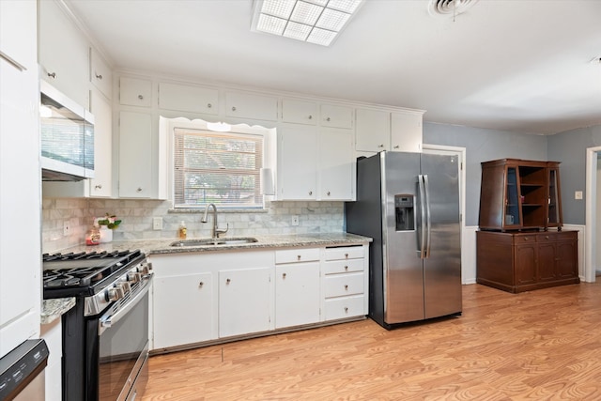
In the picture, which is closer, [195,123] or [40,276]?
[40,276]

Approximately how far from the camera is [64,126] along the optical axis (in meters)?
1.34

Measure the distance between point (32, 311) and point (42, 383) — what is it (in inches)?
9.5

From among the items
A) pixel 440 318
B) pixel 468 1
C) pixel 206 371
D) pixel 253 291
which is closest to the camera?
pixel 468 1

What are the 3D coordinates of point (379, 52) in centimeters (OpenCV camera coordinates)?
(64, -119, 221)

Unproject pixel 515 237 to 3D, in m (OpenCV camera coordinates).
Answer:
(2.98, 0.51, 3.81)

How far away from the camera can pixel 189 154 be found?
294 centimetres

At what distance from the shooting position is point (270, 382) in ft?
6.33

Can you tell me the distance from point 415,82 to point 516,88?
114cm

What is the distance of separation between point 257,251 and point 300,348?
3.01 ft

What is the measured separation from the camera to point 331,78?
2656 mm

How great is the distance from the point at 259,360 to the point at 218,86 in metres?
2.51

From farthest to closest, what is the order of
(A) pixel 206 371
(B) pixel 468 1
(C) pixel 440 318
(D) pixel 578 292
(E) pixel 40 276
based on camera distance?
(D) pixel 578 292 > (C) pixel 440 318 > (A) pixel 206 371 > (B) pixel 468 1 > (E) pixel 40 276

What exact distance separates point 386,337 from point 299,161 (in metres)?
1.95

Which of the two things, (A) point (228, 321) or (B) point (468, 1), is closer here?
(B) point (468, 1)

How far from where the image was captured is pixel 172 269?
2.27 metres

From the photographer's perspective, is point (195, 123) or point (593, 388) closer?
point (593, 388)

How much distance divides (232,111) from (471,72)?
231 centimetres

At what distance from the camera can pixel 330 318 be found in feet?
9.11

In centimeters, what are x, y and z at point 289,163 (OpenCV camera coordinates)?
(-12, -40, 297)

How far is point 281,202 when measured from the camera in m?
3.22

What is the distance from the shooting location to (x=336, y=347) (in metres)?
2.37

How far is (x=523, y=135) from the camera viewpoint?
4750 millimetres
